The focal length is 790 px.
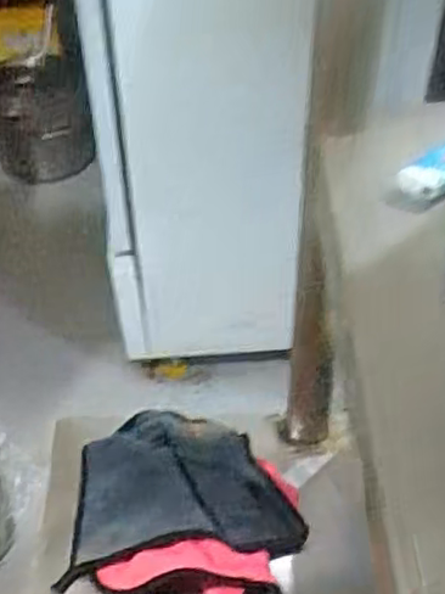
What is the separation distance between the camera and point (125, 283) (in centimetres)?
161.7

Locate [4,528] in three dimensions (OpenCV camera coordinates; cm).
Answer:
(-37.8, 39.9, 130.6)

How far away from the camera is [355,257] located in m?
0.40

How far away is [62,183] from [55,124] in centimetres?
16.7

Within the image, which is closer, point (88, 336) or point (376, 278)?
point (376, 278)

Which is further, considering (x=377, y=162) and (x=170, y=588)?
(x=170, y=588)

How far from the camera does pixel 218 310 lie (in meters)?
1.63

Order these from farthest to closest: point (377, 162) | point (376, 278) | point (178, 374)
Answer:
point (178, 374) → point (377, 162) → point (376, 278)

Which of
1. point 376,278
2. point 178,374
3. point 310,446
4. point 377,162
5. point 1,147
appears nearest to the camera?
point 376,278

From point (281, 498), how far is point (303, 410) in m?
0.09

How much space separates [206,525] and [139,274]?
3.495 ft

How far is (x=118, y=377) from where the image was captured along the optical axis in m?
1.77

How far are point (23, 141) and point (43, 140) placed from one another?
0.182ft

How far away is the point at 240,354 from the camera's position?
1687 mm

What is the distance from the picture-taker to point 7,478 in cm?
132.2

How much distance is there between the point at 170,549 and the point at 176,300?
1095 mm

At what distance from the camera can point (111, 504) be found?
60.3cm

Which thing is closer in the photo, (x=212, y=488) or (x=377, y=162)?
(x=377, y=162)

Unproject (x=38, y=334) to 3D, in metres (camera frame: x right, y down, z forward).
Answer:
(-0.431, 0.089, 1.836)

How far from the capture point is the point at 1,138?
2169 mm

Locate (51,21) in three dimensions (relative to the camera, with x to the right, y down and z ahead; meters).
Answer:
(-0.434, -0.681, 2.111)

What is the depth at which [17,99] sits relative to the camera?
2.09m

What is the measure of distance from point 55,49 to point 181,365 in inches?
35.50
